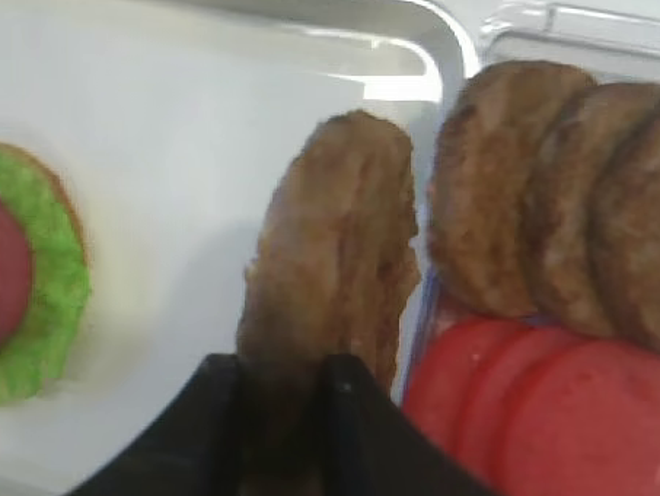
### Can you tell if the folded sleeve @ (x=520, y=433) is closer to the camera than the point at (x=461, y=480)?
I don't see a folded sleeve.

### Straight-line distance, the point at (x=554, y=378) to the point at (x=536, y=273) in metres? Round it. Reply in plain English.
distance from the point at (x=554, y=378) to the point at (x=536, y=273) is roughly 0.04 metres

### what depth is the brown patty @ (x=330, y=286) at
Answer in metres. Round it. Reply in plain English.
The distance between the lens and the brown patty @ (x=330, y=286) is 0.12 metres.

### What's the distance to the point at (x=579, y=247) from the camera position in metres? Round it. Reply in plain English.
The camera sees the point at (x=579, y=247) at a depth of 0.24 metres.

